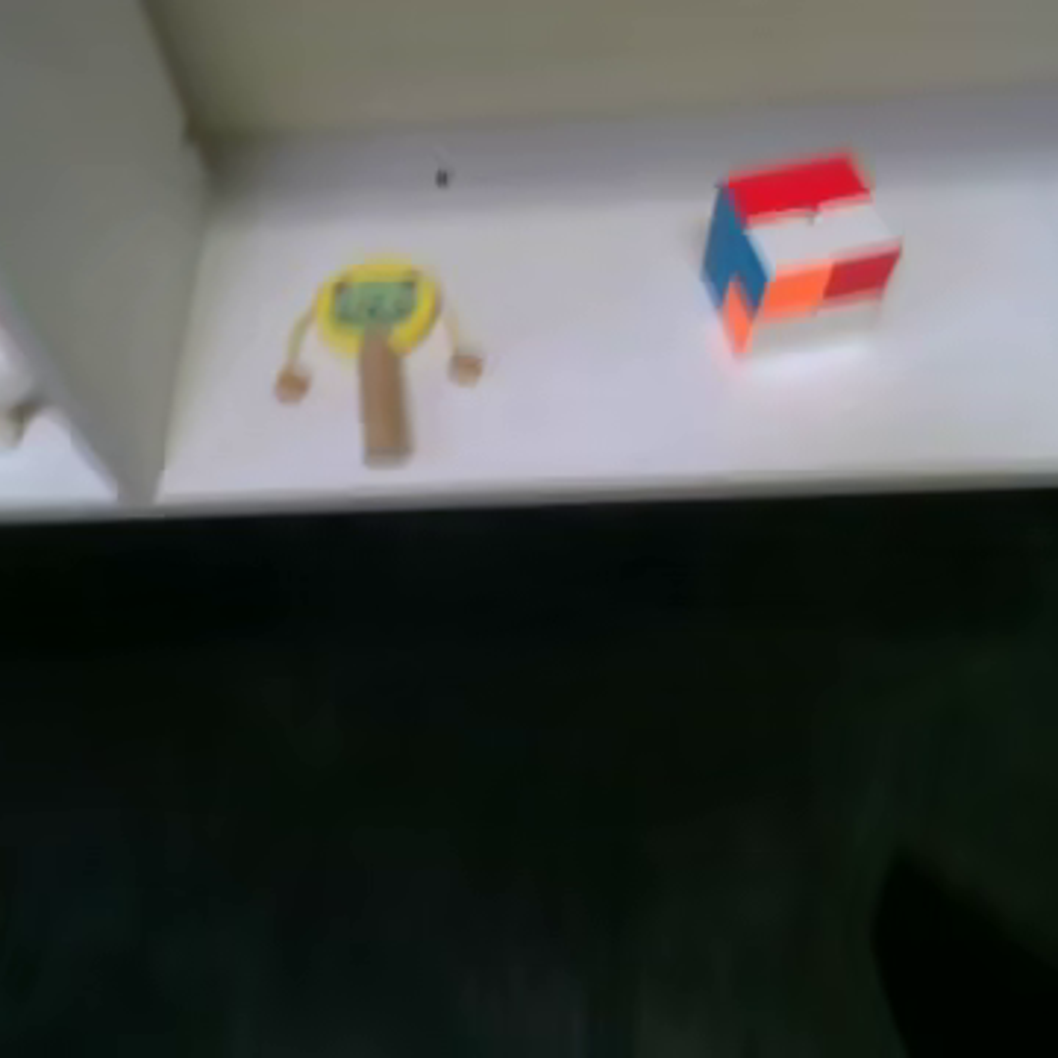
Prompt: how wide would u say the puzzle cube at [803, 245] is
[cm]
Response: ~6.5 cm

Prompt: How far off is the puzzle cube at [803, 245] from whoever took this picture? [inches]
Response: ~13.3 in

